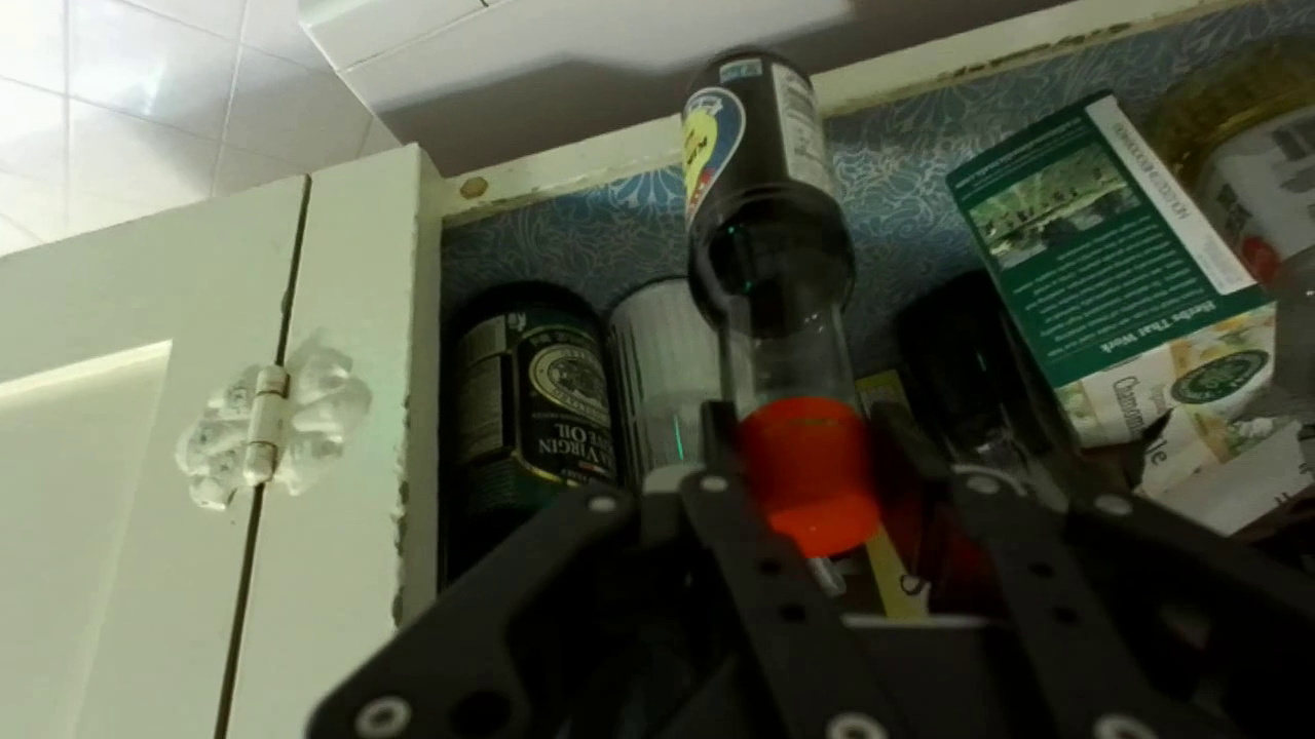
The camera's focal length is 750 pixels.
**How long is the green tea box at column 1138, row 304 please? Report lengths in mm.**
152 millimeters.

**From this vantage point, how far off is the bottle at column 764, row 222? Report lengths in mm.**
190 millimeters.

